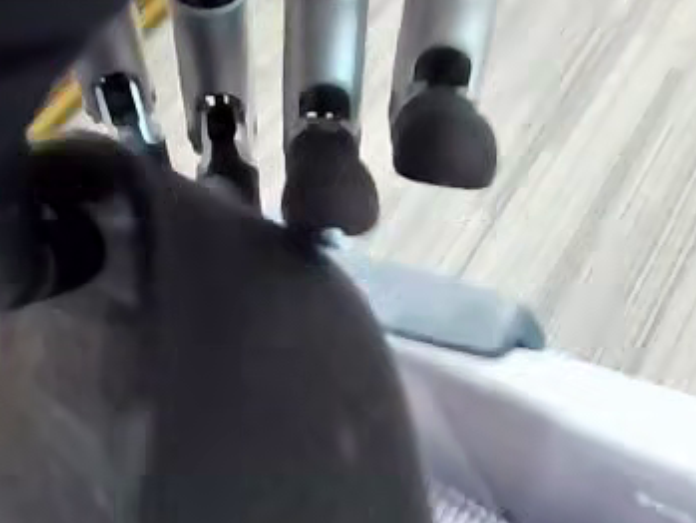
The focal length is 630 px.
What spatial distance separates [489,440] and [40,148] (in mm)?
192

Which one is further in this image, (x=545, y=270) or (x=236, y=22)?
(x=545, y=270)

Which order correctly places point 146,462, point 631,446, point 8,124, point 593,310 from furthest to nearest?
1. point 593,310
2. point 631,446
3. point 146,462
4. point 8,124

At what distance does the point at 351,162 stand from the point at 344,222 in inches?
0.47

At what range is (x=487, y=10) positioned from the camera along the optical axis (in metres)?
0.113

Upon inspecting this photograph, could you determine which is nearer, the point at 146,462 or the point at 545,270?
the point at 146,462

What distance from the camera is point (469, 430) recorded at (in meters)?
0.237

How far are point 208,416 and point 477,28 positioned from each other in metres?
0.080

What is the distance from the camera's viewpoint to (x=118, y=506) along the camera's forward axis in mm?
82

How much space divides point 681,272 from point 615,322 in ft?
0.294

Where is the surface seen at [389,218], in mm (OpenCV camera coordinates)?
(61, -66, 988)

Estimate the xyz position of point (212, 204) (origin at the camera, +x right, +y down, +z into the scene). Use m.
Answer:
(-0.021, -0.009, 0.095)

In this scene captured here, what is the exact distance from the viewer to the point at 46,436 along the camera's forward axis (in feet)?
0.274

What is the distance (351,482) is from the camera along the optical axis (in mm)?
96

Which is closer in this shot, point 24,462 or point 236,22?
point 24,462

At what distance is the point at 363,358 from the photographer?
0.339 ft

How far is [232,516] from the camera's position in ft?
0.280

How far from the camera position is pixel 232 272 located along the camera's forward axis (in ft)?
0.305

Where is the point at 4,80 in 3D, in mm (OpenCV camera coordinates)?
(-33, -17, 54)

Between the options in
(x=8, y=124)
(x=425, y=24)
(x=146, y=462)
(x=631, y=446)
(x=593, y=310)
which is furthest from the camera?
(x=593, y=310)

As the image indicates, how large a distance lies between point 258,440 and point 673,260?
80.2 cm

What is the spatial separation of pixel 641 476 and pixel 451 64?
146mm

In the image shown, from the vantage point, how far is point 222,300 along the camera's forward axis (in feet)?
0.298
